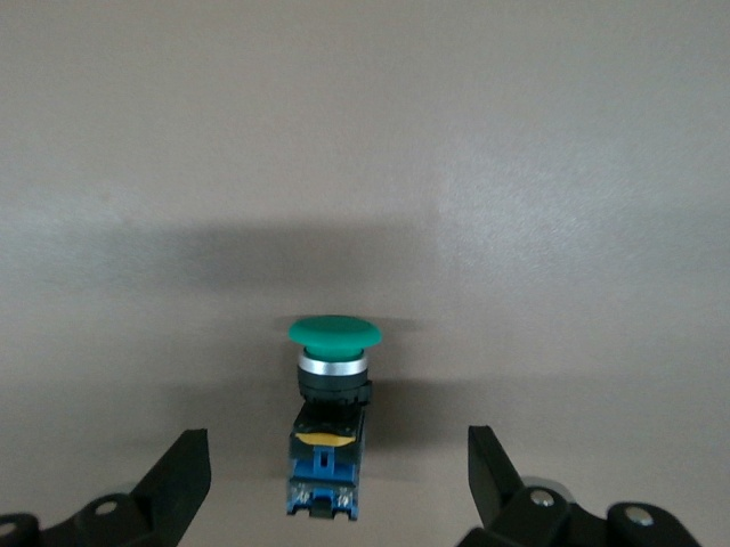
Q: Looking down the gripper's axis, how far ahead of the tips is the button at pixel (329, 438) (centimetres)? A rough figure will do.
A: 1
